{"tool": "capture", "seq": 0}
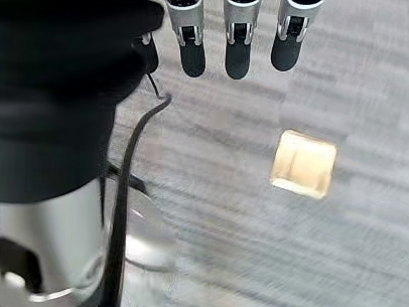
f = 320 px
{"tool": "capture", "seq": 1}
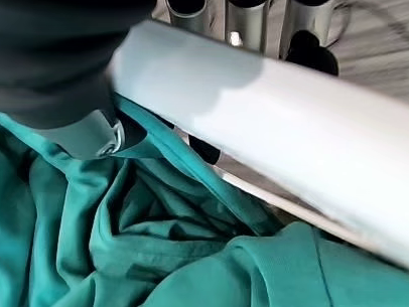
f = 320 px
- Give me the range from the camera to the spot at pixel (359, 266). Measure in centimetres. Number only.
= 9.1
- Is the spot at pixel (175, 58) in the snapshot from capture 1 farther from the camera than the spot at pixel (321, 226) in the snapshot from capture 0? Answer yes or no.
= no
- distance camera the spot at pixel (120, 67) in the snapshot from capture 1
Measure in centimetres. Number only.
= 8.7
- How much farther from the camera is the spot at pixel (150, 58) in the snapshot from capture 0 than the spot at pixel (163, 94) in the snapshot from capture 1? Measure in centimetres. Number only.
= 12.4
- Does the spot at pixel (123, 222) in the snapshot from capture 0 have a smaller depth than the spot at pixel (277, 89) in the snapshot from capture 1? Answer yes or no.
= no
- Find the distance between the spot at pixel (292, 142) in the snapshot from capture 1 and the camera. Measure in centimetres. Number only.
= 7.7
